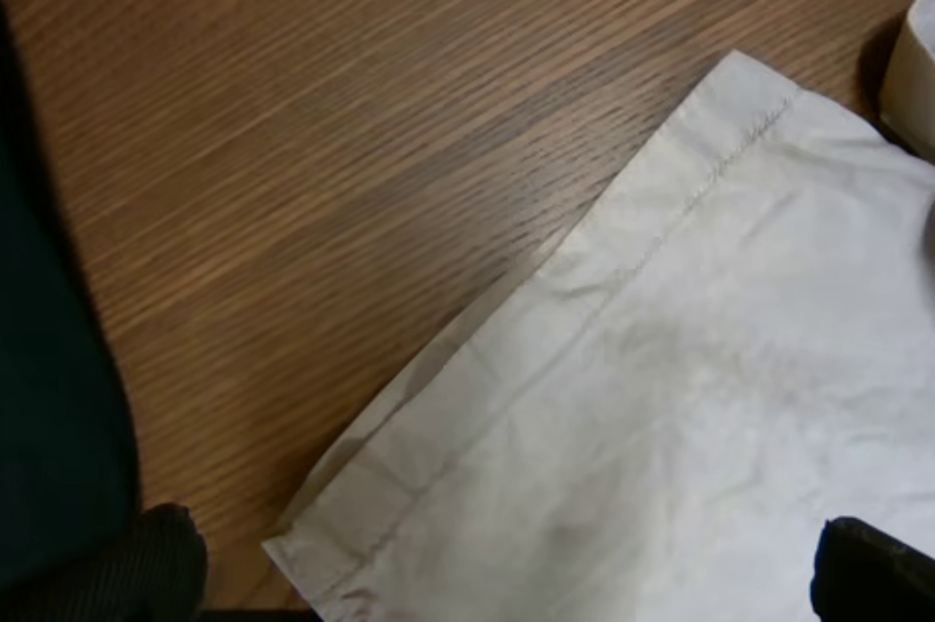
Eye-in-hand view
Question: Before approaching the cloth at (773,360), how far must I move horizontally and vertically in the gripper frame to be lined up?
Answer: 9.9 cm right; 5.1 cm down

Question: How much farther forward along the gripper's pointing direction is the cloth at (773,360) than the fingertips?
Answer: 13.9 cm

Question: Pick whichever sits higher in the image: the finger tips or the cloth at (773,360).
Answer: the cloth at (773,360)

